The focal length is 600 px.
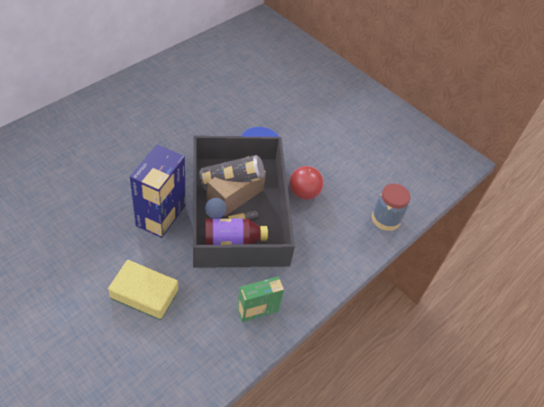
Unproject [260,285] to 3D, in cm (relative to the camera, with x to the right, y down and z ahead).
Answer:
(-2.2, 15.2, 110.6)

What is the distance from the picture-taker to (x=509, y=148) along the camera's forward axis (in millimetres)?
1431

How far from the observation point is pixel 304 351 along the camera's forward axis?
6.237 feet

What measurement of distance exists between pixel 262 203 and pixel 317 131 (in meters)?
0.276

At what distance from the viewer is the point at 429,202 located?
54.63 inches

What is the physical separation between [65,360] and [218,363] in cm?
27.3

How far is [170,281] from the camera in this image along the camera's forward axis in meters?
1.147

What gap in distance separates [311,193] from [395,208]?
0.184 meters

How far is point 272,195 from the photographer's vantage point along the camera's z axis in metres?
1.347

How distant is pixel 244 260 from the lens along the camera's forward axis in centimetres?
120.9

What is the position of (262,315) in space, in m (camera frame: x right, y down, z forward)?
(-0.018, 0.217, 1.164)

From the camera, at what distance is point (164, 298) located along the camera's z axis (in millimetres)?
1124

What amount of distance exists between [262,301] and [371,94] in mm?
736

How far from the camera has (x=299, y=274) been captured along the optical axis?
1.233 metres

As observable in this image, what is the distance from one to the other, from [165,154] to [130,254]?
22.1cm

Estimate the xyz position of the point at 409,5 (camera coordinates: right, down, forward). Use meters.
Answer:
(0.330, -0.476, 1.422)

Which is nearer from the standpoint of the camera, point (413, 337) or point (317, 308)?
point (317, 308)

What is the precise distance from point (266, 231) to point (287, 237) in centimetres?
4.5

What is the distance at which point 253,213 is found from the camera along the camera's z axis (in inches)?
50.71
